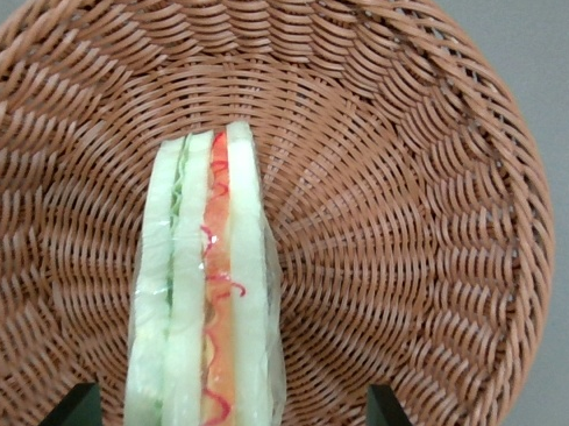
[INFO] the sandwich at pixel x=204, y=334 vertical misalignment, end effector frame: Up by 23 mm.
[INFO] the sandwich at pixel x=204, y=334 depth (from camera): 157 mm.
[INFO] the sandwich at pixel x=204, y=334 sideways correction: Left by 11 mm.
